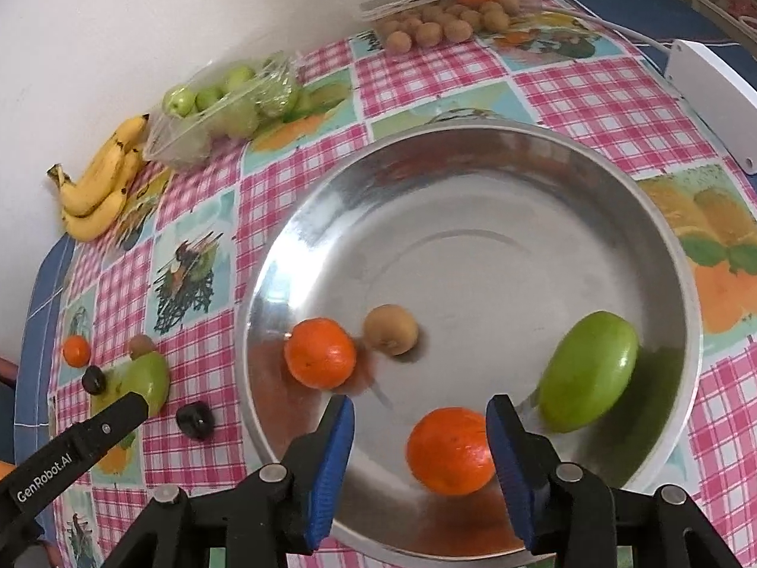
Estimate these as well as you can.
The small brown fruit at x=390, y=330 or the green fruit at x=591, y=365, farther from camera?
The small brown fruit.
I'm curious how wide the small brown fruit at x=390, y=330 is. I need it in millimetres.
28 millimetres.
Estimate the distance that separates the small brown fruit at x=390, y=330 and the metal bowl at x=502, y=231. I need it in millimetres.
88 millimetres.
